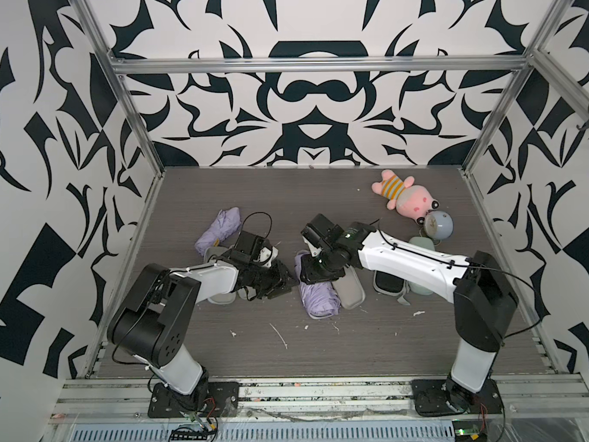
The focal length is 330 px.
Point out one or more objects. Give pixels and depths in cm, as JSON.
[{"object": "pink plush pig toy", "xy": [412, 201], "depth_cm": 104.9}, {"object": "white perforated cable tray", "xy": [363, 434], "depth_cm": 71.4}, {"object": "aluminium cage frame", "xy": [578, 397], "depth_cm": 76.8}, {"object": "blue round alarm clock", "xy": [438, 225], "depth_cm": 97.4}]
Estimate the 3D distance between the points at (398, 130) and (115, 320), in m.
1.014
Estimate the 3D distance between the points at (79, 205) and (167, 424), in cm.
57.0
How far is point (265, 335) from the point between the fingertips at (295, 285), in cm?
14.9
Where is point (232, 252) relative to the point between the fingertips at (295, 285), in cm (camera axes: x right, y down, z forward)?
-14.6, -11.4, -13.6
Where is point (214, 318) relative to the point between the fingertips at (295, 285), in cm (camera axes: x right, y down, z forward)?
-21.9, 8.5, -1.8
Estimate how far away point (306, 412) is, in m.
0.742
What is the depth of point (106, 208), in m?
0.957
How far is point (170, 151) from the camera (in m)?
1.210
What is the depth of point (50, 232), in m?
0.744
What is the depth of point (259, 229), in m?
0.853
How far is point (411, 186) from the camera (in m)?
1.072
